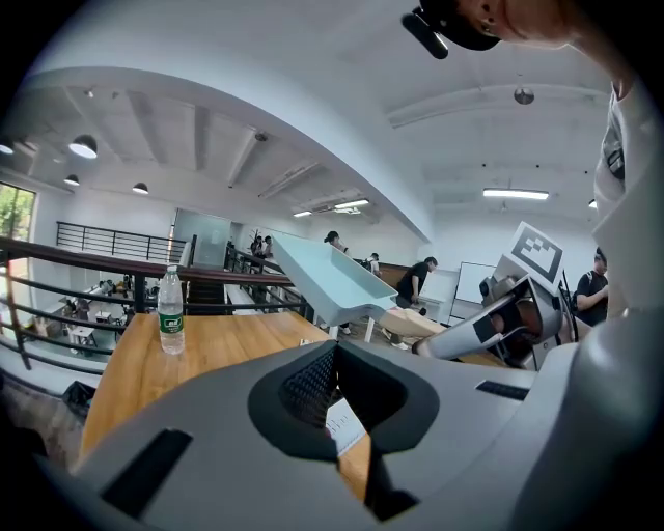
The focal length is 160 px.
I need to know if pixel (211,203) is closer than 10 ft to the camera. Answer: No
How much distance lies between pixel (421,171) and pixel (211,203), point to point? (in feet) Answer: 20.8 ft
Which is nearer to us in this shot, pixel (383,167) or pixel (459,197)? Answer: Pixel (383,167)
